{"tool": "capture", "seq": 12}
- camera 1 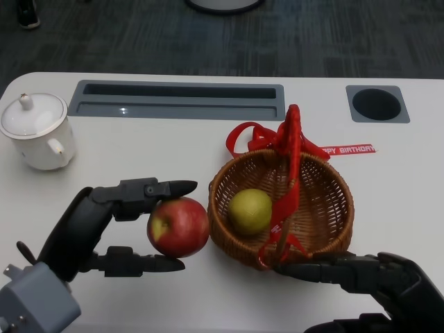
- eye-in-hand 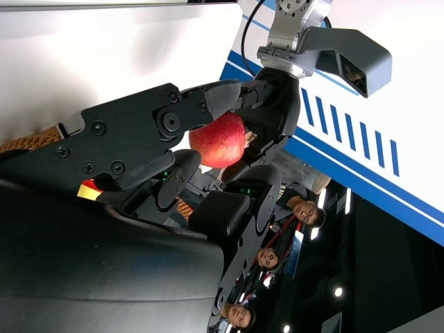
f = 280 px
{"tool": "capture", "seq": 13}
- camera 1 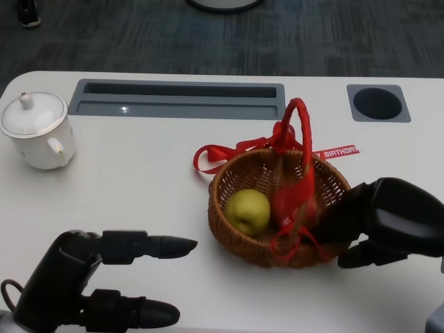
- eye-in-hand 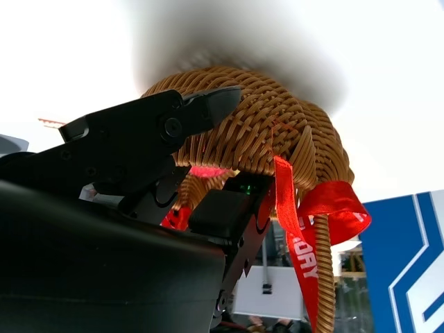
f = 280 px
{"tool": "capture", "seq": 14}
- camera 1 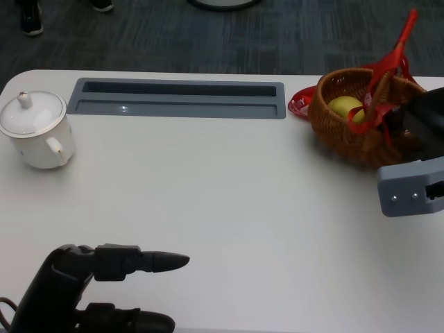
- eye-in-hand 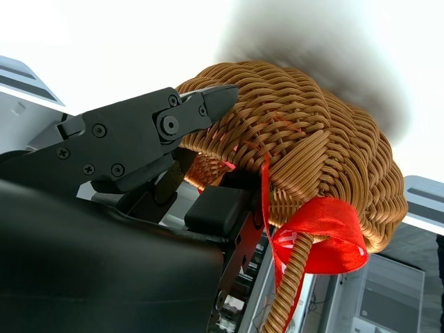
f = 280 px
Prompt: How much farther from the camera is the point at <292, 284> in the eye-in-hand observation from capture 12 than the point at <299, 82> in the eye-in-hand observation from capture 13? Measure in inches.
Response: 169.7 inches

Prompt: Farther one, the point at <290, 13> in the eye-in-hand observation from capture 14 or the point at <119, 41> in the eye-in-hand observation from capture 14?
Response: The point at <119, 41> in the eye-in-hand observation from capture 14

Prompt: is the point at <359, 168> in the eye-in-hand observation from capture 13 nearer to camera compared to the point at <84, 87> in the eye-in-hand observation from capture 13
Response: No

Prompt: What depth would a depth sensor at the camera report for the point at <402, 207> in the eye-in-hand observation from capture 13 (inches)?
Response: 38.8 inches

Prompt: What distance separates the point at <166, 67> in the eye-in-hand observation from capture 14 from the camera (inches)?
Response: 9.9 inches

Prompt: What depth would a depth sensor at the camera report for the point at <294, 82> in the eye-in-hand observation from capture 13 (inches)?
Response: 9.0 inches

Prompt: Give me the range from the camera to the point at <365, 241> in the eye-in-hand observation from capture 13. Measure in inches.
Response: 41.6 inches

